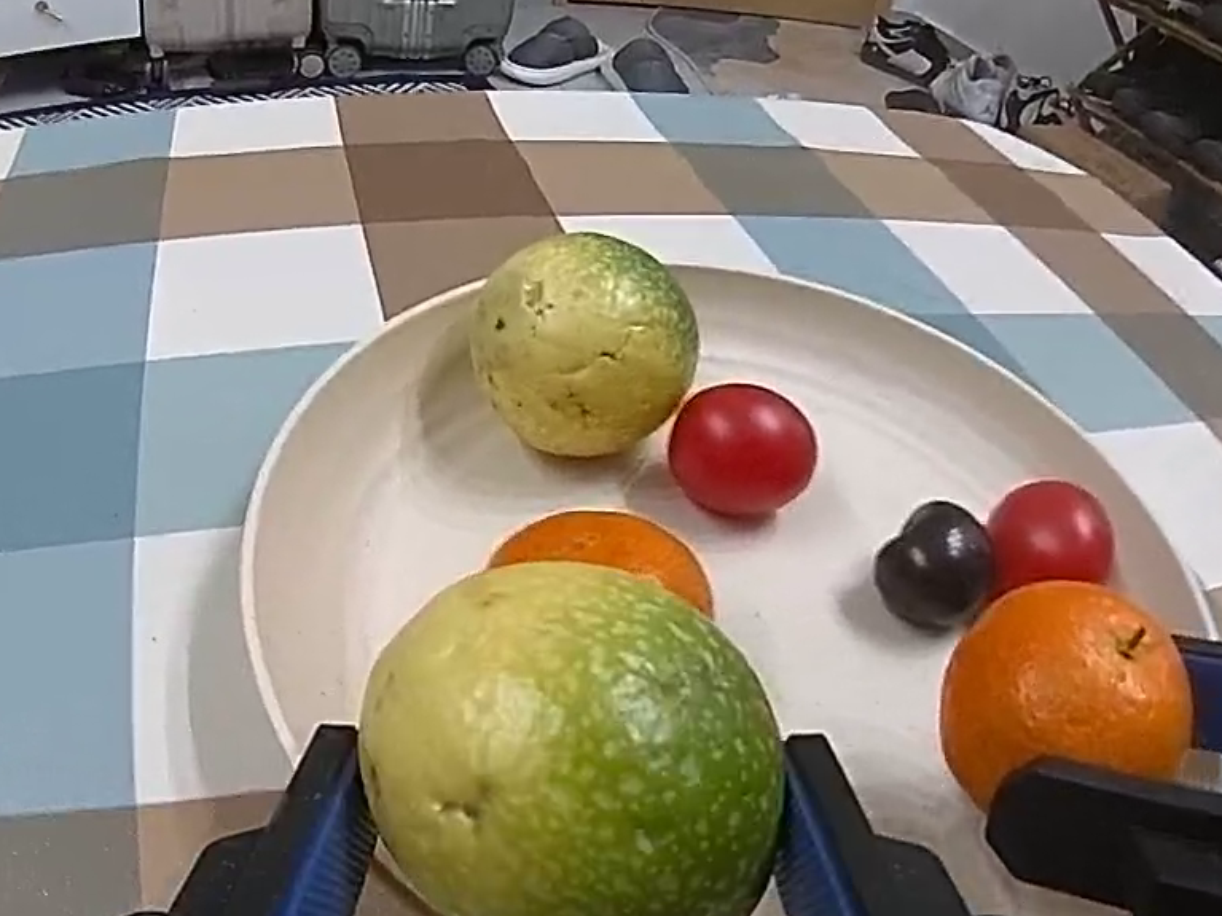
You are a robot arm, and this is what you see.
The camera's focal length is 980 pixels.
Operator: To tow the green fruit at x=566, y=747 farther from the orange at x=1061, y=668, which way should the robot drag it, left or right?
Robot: left
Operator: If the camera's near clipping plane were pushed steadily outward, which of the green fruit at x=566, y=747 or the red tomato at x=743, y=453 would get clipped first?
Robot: the green fruit
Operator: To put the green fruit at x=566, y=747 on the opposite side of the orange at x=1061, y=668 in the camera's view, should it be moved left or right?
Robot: right
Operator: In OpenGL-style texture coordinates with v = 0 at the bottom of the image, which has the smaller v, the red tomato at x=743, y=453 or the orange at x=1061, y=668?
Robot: the orange
